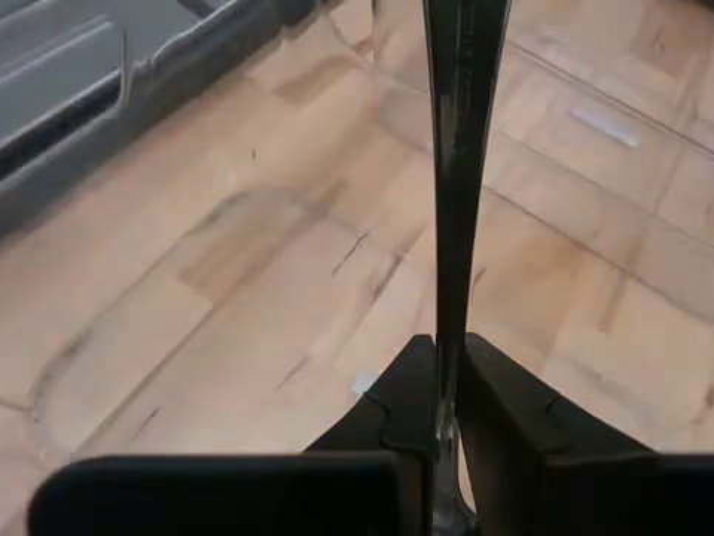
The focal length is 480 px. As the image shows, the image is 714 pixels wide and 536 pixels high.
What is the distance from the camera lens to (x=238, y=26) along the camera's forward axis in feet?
0.99

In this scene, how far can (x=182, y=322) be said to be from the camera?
213mm

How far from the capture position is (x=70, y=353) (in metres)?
0.20

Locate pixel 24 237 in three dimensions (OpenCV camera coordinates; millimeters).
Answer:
(-148, -14, 230)

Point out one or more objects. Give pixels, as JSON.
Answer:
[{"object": "clear container", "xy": [225, 298]}, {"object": "dark spoon", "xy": [460, 164]}]

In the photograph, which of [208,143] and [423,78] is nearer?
[208,143]

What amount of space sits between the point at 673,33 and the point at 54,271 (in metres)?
0.43

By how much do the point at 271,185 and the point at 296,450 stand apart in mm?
131

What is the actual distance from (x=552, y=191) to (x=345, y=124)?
0.12 m

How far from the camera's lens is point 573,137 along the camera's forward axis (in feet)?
0.92

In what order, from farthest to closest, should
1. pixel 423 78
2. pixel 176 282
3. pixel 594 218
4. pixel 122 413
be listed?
1. pixel 423 78
2. pixel 594 218
3. pixel 176 282
4. pixel 122 413

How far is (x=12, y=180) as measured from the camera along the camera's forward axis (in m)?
0.23

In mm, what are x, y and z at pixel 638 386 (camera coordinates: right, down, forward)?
(127, 53, 203)

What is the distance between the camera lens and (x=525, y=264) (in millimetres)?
234

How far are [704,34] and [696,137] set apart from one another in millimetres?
127

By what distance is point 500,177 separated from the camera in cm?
26.2

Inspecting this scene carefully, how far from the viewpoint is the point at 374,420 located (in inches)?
2.60

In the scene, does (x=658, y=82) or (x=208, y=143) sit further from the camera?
(x=658, y=82)
